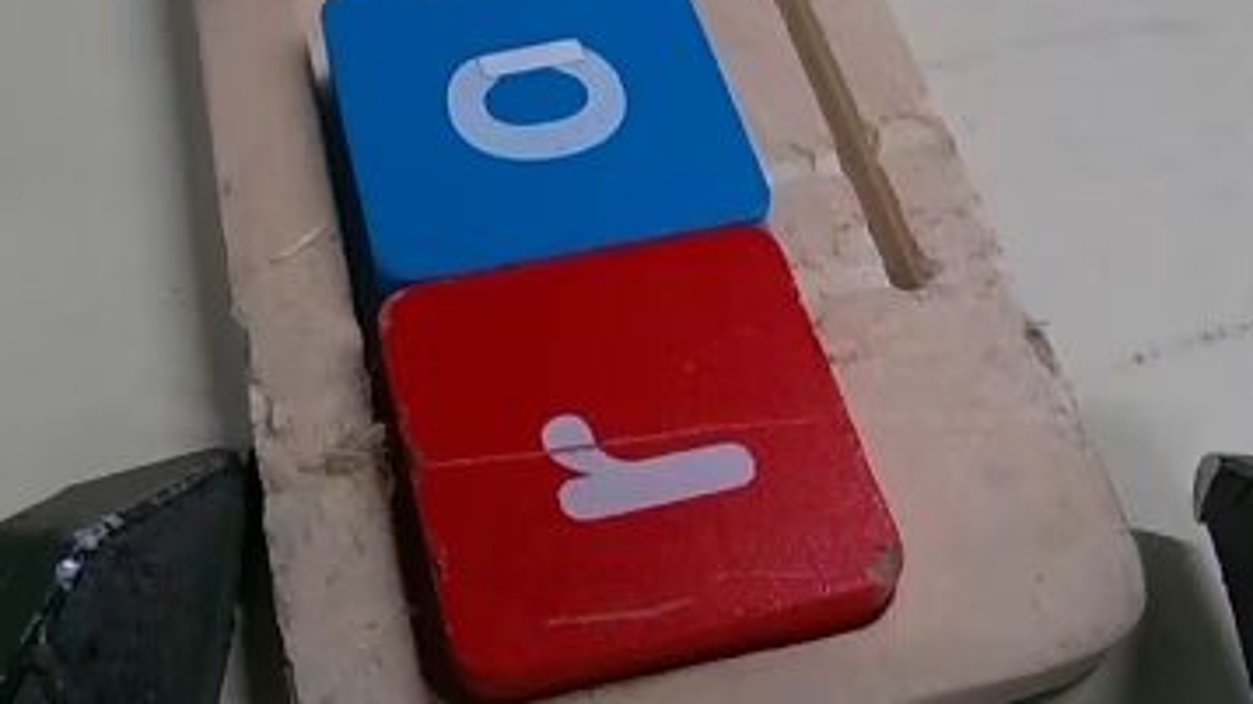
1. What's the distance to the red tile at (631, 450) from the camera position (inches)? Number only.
3.7
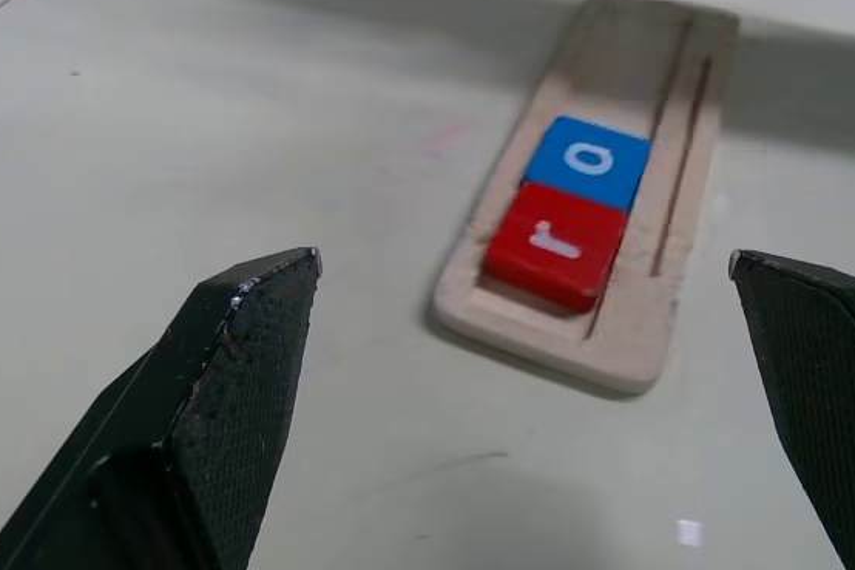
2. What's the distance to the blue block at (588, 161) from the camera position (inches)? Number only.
7.3
